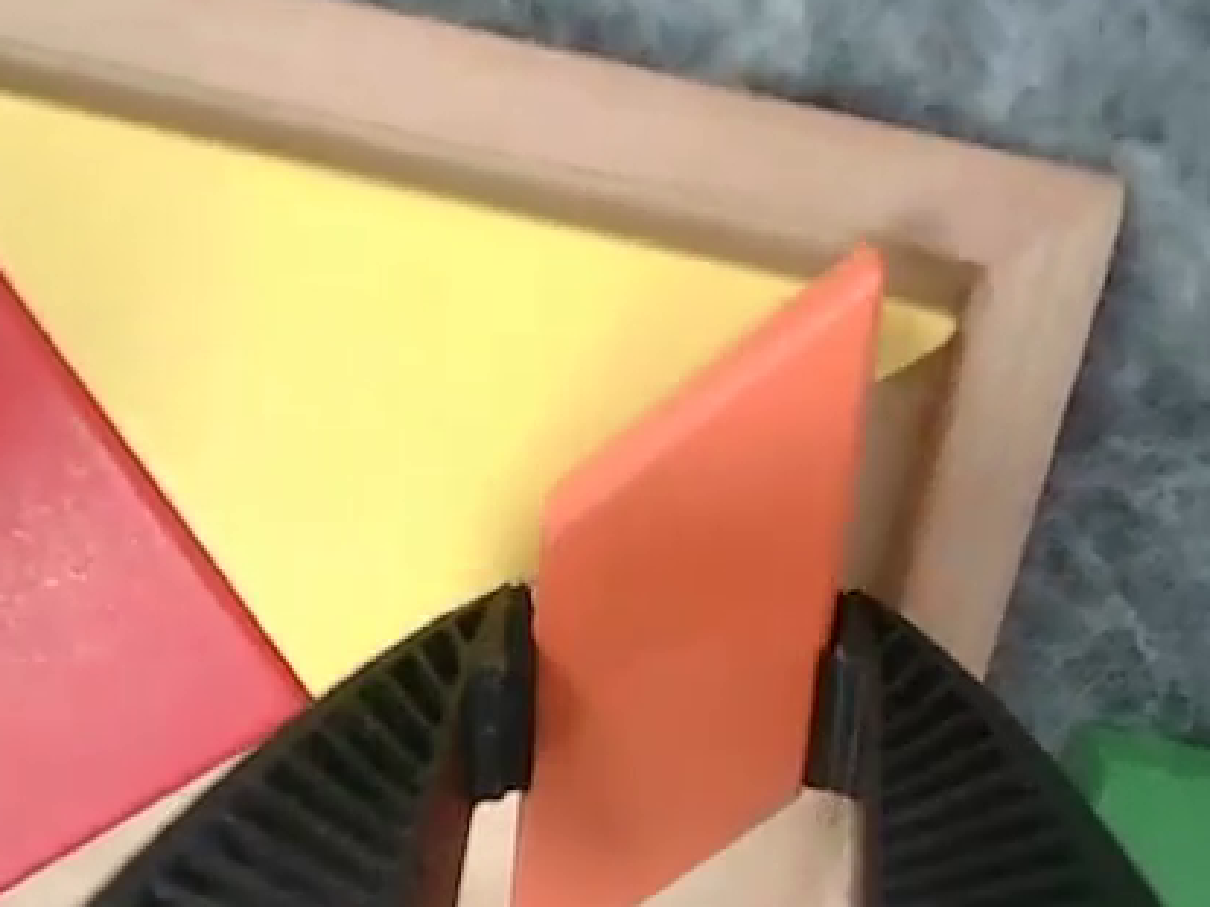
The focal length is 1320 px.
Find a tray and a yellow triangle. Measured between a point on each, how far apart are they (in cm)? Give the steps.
Tray: at (1027, 389), depth ~ 12.0 cm
Yellow triangle: at (342, 345), depth ~ 12.3 cm
Difference in the image plane ~ 6.3 cm
Depth difference = 12.3 - 12.0 = 0.3 cm
Straight-line distance = sqrt(difference in the image plane**2 + depth difference**2) = sqrt(6.3**2 + 0.3**2) = 6.3 cm
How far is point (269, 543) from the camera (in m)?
0.129
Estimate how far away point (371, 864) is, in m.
0.090
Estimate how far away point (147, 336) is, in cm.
12.4
